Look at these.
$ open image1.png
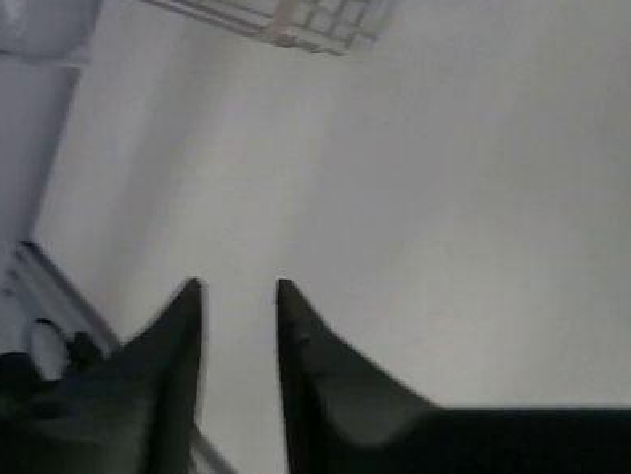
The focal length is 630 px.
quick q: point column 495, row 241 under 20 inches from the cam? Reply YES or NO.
YES

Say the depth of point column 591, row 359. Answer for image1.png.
~14 inches

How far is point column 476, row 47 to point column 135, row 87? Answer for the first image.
~16 inches

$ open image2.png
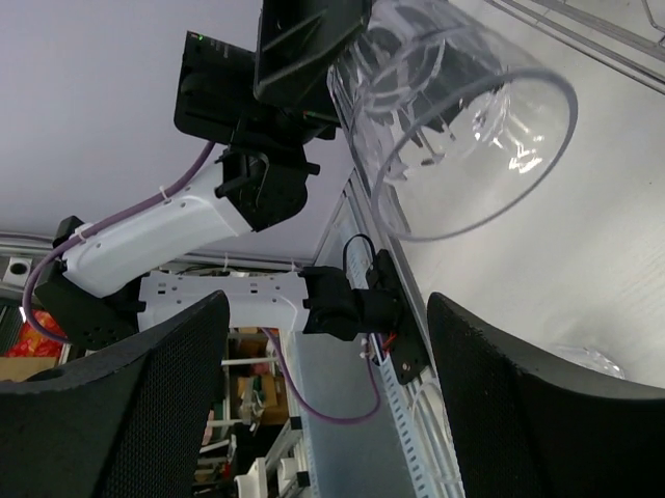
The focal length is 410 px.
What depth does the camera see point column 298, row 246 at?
~35 inches

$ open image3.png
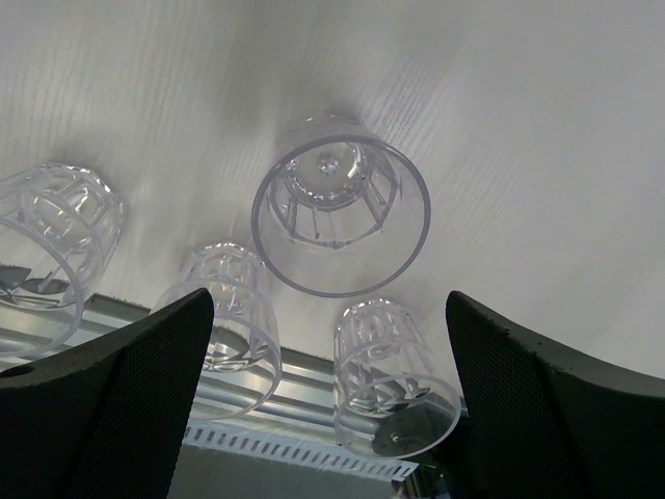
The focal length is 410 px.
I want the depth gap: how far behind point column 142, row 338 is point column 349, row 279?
~8 inches

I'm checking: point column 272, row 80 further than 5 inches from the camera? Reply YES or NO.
YES

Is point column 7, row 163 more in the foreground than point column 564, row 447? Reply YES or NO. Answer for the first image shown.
NO

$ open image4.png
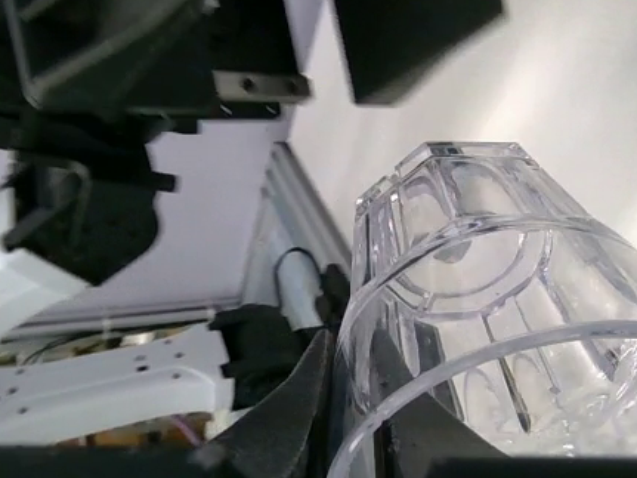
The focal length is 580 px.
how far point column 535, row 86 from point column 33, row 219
~12 inches

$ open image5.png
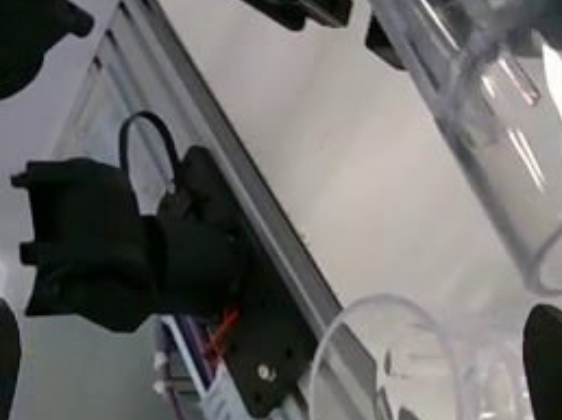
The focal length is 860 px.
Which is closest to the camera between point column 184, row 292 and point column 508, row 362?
Point column 508, row 362

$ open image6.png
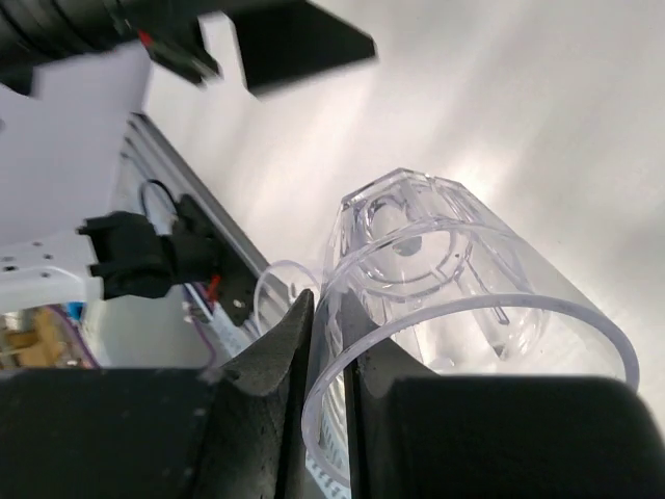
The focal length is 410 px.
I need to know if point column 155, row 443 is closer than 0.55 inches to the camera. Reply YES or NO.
NO

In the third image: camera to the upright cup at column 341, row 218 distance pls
~11 inches

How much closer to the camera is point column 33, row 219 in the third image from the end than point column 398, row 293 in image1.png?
5 inches

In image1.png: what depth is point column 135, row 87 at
~27 inches

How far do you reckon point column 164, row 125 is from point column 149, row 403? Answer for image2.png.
~25 inches

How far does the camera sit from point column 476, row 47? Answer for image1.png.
~16 inches

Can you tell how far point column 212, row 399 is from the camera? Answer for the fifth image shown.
~22 inches

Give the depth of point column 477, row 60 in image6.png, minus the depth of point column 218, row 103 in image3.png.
2 inches

